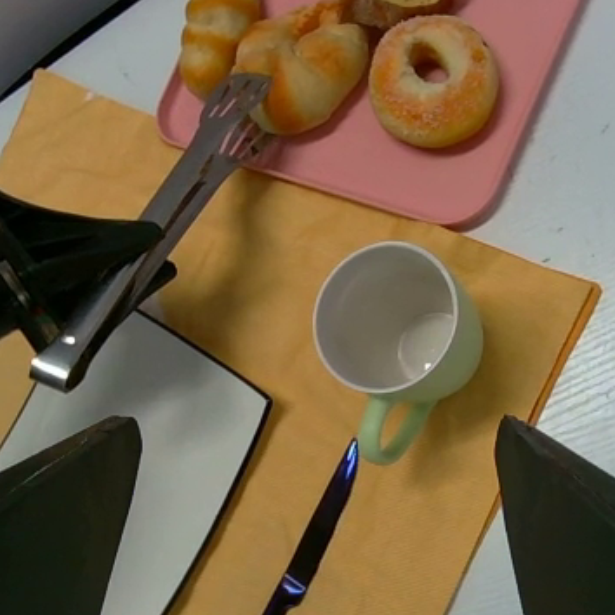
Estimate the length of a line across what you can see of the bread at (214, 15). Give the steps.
Physical span ≈ 5.5 cm
Edges: (185, 10), (252, 22)
Span in pixels = √((252 - 185)² + (22 - 10)²) = 68 px
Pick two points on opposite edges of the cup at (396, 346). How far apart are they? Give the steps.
Physical span ≈ 8.4 cm
Edges: (333, 374), (477, 313)
Span in pixels = √((477 - 333)² + (374 - 313)²) = 156 px
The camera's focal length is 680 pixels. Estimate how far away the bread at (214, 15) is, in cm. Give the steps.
Distance from the camera = focal length × physical span / span in pixels = 680 × 5.5 / 68 = 55.0 cm
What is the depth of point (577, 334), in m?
0.411
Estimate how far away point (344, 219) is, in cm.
48.8
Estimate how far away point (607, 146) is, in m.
0.426
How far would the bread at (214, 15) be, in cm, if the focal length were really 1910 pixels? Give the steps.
Distance from the camera = focal length × physical span / span in pixels = 1910 × 5.5 / 68 = 154.5 cm
